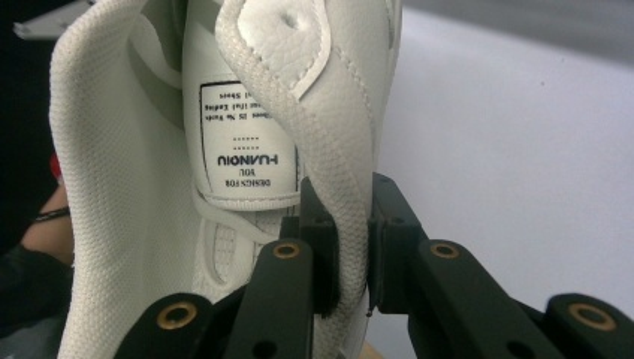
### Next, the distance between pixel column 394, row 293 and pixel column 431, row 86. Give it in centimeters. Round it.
Straight line: 21cm.

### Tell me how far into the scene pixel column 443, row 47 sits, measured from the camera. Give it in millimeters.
The camera is 250mm from pixel column 443, row 47.

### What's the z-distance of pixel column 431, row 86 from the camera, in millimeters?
The depth is 250mm.

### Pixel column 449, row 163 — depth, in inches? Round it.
About 9in from the camera.

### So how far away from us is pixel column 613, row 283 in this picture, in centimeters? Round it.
18cm, roughly.

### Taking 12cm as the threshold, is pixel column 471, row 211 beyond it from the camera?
yes

